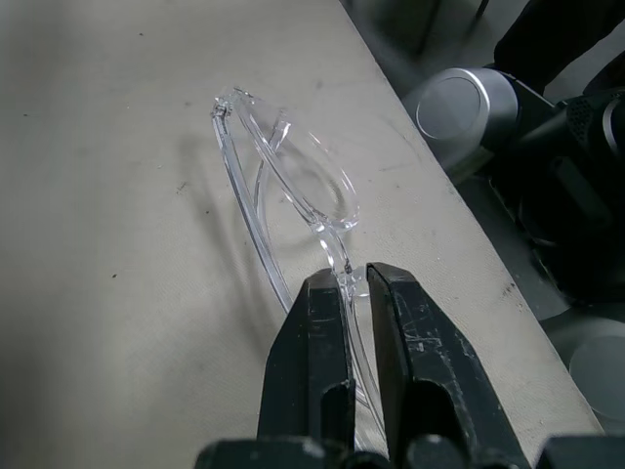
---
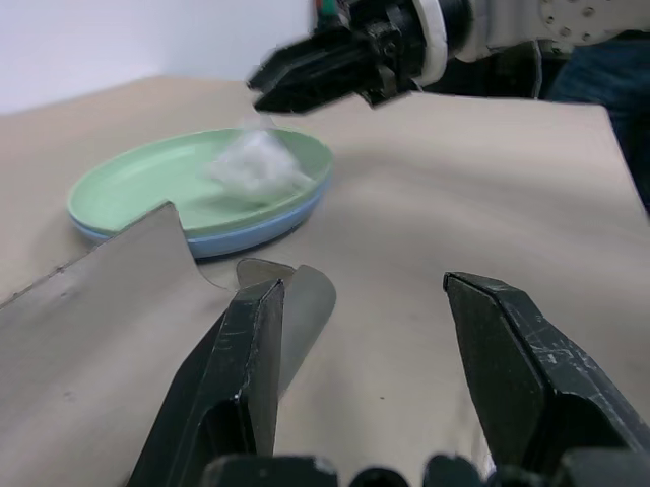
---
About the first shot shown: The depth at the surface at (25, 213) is 12 cm.
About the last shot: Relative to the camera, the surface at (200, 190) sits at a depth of 32 cm.
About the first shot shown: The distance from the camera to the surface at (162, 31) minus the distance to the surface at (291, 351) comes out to 9 cm.
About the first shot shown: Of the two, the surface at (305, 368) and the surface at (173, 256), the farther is the surface at (173, 256).
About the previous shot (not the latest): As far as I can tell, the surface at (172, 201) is 13 cm from the camera.
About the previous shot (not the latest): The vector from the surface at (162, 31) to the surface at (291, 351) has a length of 15 cm.
